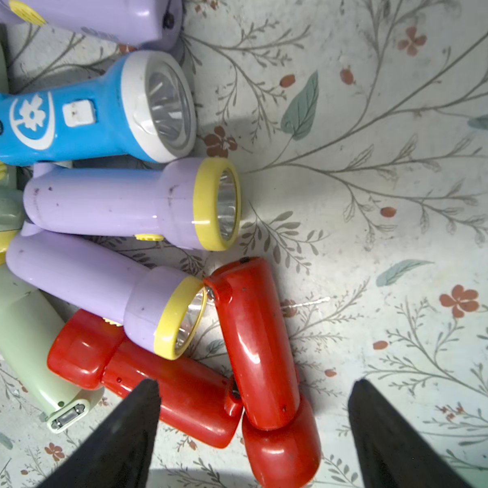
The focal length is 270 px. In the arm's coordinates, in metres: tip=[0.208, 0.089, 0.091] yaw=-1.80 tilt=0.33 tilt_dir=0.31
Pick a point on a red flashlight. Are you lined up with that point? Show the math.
Red flashlight: at (251, 334)
Going straight down, the gripper lands at: (277, 317)
Offset right in the image ≈ -0.013 m
Offset up in the image ≈ -0.006 m
Image right, in the arm's axes = (cos(yaw), sin(yaw)) = (cos(-1.80), sin(-1.80)) = (-0.227, -0.974)
Image up, in the arm's axes = (-sin(yaw), cos(yaw)) = (0.974, -0.227)
Move = offset right * image right + offset up * image up = -0.013 * (-0.227, -0.974) + (-0.006) * (0.974, -0.227) = (-0.003, 0.014) m
New position = tip + move = (0.208, 0.089) + (-0.003, 0.014) = (0.205, 0.103) m
Distance to move = sqrt((-0.003)^2 + 0.014^2) = 0.014 m
Lined up (within 0.02 m)? 0.014 < 0.02, so yes
